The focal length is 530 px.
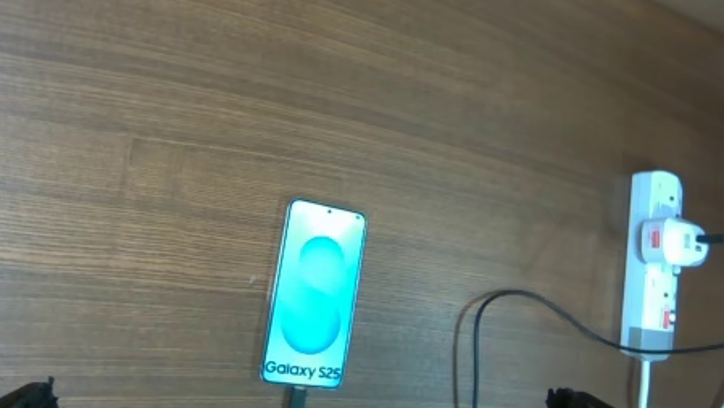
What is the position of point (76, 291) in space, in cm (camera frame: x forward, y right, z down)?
(34.0, -19.7, 6.0)

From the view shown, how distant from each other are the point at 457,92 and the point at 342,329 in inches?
9.83

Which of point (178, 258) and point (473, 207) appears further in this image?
point (473, 207)

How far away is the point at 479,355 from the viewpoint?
497 mm

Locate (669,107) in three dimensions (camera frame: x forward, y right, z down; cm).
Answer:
(66.4, 36.6, -11.5)

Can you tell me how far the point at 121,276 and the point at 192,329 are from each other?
0.064 metres

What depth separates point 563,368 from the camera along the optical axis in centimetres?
54.6

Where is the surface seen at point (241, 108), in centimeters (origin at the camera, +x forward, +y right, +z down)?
(40.9, -9.6, -7.5)

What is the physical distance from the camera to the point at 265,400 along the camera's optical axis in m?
0.395

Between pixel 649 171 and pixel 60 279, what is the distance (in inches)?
23.34

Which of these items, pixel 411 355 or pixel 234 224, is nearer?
pixel 234 224

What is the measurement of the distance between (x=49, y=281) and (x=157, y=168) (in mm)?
107

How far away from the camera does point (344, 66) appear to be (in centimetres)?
45.7

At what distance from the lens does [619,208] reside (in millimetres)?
607

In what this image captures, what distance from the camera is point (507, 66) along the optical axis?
0.545m

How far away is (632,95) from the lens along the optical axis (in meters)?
0.634

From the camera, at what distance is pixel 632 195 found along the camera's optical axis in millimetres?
615

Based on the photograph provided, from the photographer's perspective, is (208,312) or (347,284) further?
(347,284)

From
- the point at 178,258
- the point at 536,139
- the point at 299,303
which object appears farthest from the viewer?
the point at 536,139

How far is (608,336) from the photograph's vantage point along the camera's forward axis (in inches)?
22.89

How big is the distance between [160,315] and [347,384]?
16.5 centimetres

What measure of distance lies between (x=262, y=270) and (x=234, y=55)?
17.1 centimetres

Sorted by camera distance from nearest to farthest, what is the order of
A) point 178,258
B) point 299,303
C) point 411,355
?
1. point 178,258
2. point 299,303
3. point 411,355
